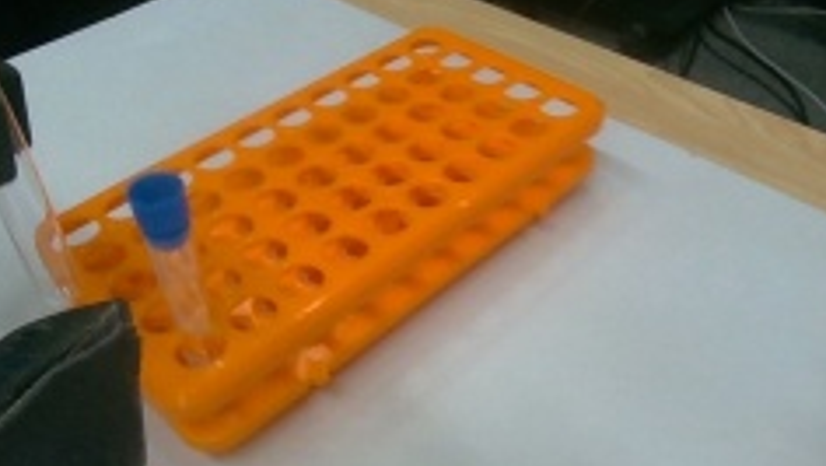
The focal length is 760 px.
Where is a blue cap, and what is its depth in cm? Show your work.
Position in the image: (159, 190)
Opposite edges: (159, 173), (159, 247)
Apparent span = 247 - 173 = 74 px
Physical span: about 2.1 cm
Distance from the camera = focal length * physical span / apparent span = 760 * 2.1 / 74 = 21.6 cm
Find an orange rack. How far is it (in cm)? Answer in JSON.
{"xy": [386, 173], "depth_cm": 33.5}
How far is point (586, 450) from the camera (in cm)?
28.5
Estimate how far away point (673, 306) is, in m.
0.334
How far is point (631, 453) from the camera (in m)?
0.283
